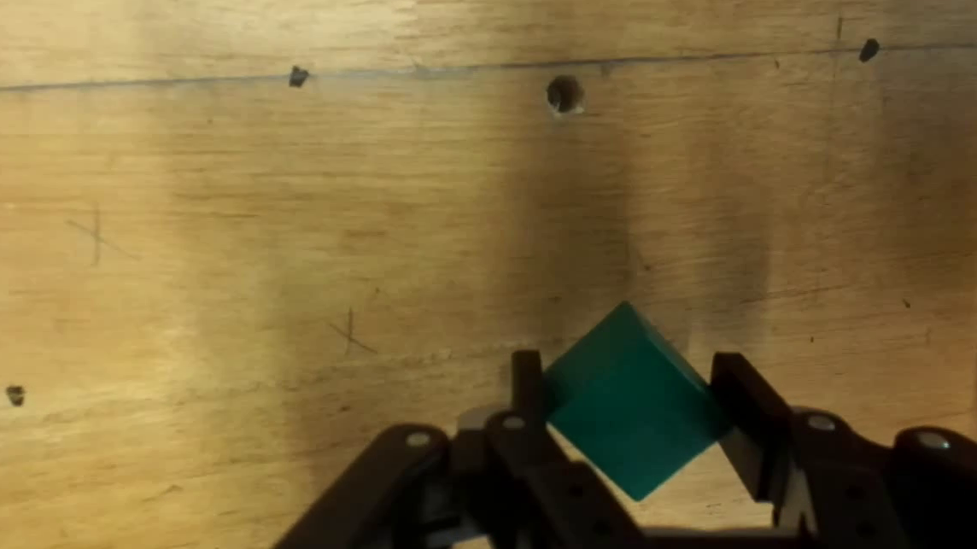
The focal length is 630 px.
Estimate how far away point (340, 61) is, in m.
0.15
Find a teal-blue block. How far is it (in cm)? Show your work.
Pixel: (637, 414)
Edges: (576, 343), (683, 465)
Span in pixels = sqrt((683 - 576)^2 + (465 - 343)^2) = 162 px
Real span: about 3.9 cm
Distance = focal length * real span / span in pixels = 630 * 3.9 / 162 = 15.2 cm
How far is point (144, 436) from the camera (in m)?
0.17
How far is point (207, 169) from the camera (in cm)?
15.6
